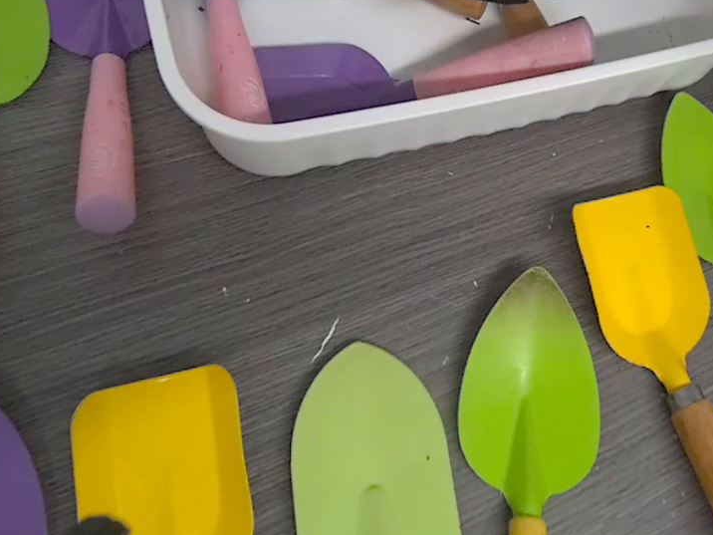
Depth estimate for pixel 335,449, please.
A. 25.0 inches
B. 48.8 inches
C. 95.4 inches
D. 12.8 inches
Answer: D. 12.8 inches
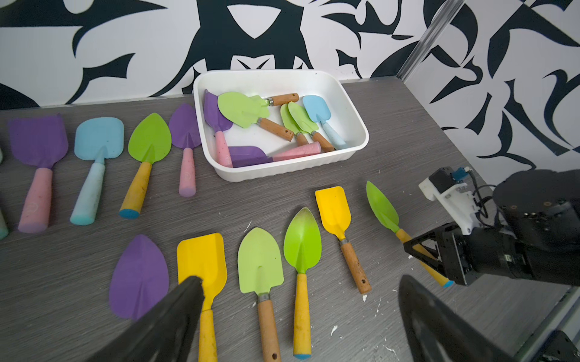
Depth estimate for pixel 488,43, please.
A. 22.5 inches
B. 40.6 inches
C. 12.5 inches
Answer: A. 22.5 inches
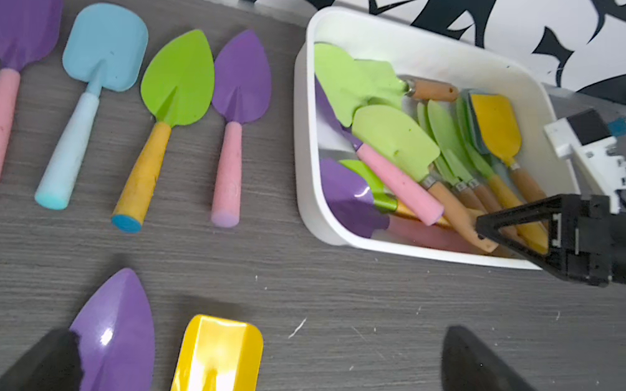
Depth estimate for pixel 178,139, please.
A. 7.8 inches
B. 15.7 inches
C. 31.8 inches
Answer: B. 15.7 inches
